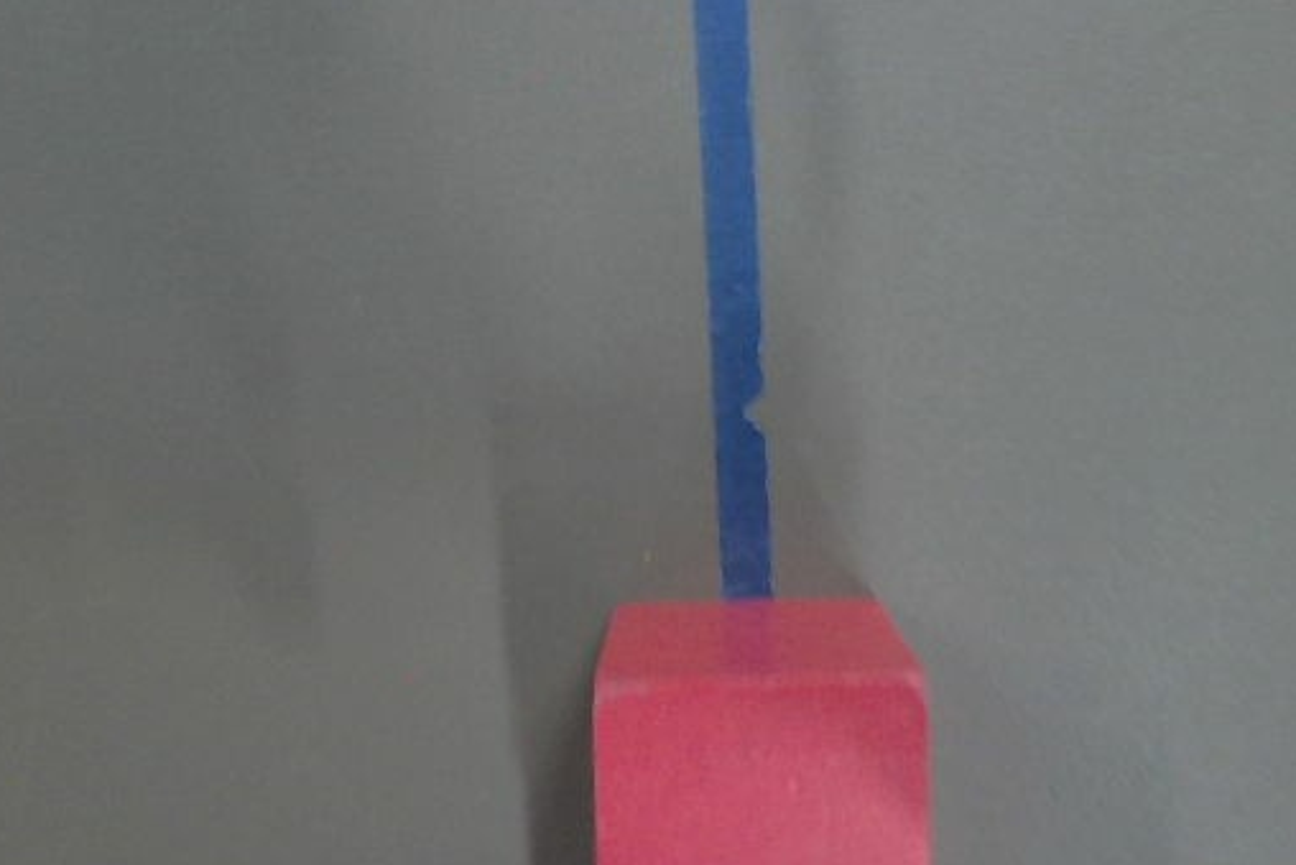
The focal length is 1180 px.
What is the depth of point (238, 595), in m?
0.23
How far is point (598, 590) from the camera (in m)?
0.23
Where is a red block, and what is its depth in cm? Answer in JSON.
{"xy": [764, 769], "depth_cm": 17.7}
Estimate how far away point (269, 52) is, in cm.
22.1
